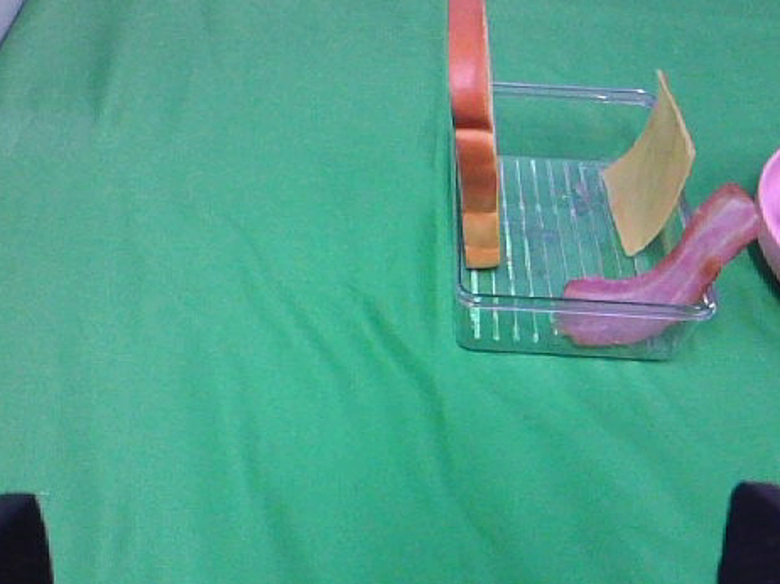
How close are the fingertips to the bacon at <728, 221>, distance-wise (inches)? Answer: 14.3 inches
